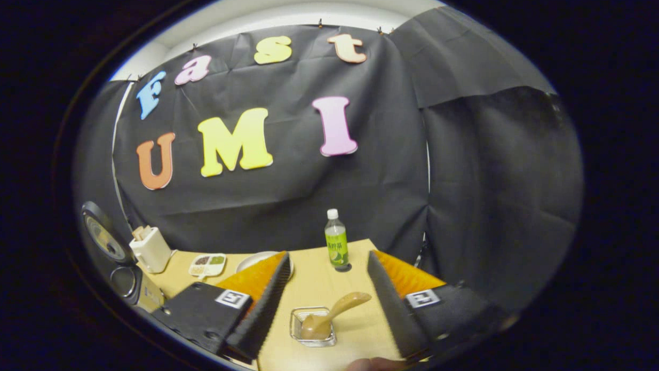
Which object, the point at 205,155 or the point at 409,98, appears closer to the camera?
the point at 205,155

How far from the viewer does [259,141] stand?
66.5cm

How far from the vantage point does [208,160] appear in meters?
0.62

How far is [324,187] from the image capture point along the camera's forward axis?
72.8 centimetres

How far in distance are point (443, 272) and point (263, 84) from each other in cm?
143.9

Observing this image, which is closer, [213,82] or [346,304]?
[346,304]

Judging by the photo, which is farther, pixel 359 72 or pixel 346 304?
pixel 359 72

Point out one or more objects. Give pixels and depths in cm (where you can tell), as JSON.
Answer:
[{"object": "white holder", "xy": [151, 249]}, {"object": "small clear container", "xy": [311, 326]}, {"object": "wooden spoon", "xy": [332, 312], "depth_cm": 19.4}, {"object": "bottle", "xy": [336, 243], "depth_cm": 44.9}]

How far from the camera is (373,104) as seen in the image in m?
0.71

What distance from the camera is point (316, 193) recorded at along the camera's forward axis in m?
0.72

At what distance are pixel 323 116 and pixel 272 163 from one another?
0.32 meters

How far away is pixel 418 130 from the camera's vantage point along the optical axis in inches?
28.71

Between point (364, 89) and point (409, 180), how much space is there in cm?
54.3

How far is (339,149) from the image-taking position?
71.4 centimetres

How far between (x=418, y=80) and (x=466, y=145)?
1.539 ft

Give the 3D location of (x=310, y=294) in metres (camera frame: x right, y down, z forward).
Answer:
(-0.051, 0.336, 0.370)

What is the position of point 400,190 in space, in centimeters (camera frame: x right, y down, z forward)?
(33.9, 2.5, 76.6)

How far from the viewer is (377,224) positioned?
0.77 metres
